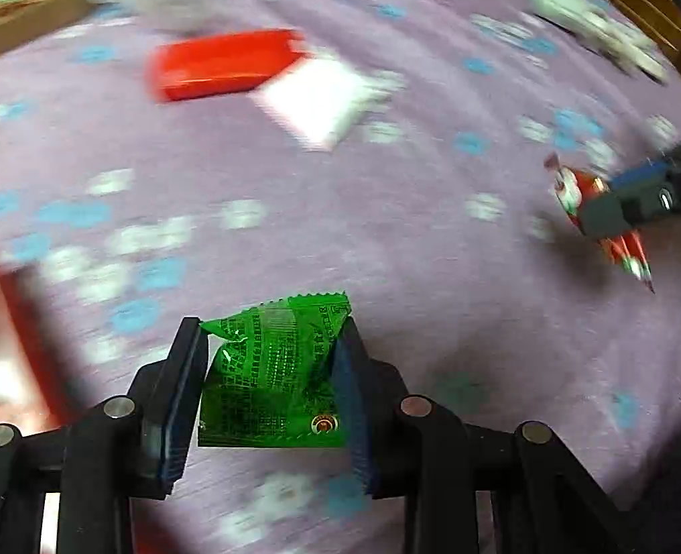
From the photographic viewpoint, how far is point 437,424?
0.079m

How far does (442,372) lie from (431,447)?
13.4 centimetres

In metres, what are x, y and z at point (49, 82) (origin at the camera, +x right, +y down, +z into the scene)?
(-0.232, -0.154, 0.245)

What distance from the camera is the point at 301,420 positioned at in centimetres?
12.0

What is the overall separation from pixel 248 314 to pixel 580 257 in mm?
218

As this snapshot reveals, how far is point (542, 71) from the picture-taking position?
0.302 m

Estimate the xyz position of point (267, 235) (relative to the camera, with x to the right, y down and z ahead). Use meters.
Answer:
(-0.039, -0.022, 0.219)

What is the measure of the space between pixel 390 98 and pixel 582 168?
15.5 cm

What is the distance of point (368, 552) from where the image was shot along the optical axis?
0.163 metres

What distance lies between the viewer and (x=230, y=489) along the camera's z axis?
168 millimetres

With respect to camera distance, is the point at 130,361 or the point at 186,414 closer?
the point at 186,414

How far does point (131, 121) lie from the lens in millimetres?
238

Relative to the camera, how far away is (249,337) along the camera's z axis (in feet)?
0.369

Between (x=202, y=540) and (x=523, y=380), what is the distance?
0.176 meters

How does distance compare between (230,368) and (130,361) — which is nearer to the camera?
(230,368)

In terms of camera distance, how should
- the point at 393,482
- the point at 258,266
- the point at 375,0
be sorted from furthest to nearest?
the point at 375,0
the point at 258,266
the point at 393,482

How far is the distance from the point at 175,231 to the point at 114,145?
0.273ft

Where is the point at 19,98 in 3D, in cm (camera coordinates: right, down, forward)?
(-25.6, -13.9, 23.6)

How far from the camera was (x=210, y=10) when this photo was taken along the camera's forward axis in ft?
0.903

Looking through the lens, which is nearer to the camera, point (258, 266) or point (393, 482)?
point (393, 482)

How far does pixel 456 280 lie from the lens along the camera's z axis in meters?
0.221

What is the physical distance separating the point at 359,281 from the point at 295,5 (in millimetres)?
247

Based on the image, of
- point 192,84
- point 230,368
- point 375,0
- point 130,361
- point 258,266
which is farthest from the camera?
point 375,0
